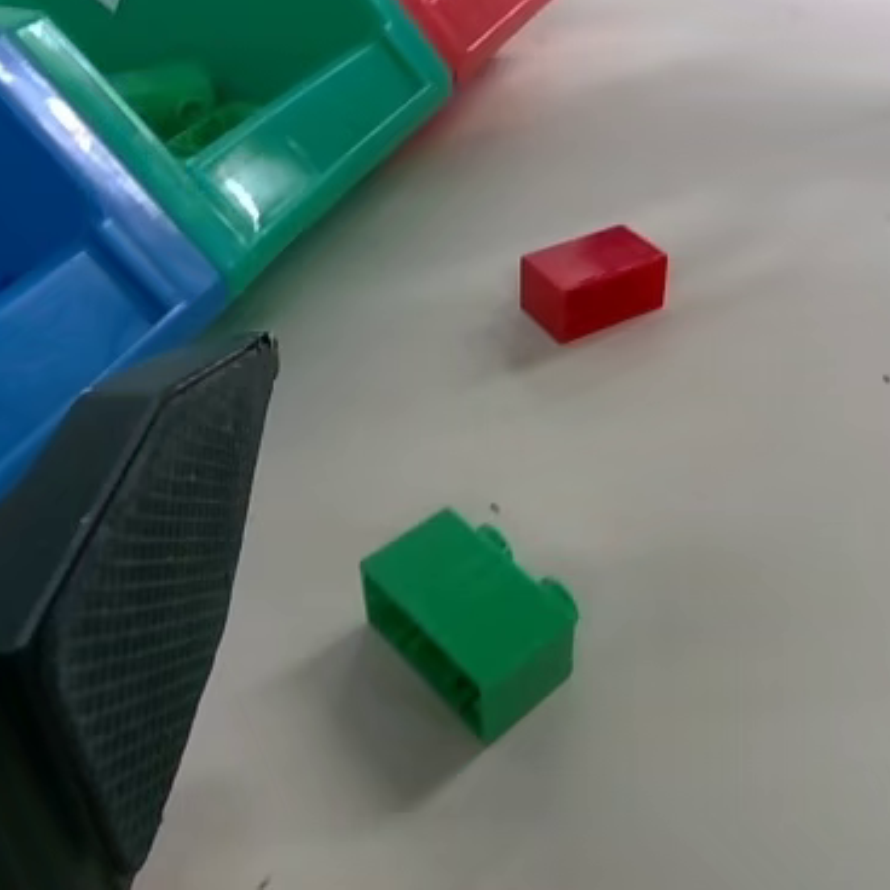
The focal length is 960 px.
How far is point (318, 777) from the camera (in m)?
0.140
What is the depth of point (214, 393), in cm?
8.2
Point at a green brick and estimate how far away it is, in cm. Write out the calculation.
Position in the image: (482, 630)
Opposite edges: (399, 540), (550, 690)
Apparent span = √((550 − 399)² + (690 − 540)²) = 213 px
True span ≈ 3.4 cm
Distance from the camera = focal length × true span / apparent span = 960 × 3.4 / 213 = 15.3 cm
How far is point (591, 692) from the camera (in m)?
0.151
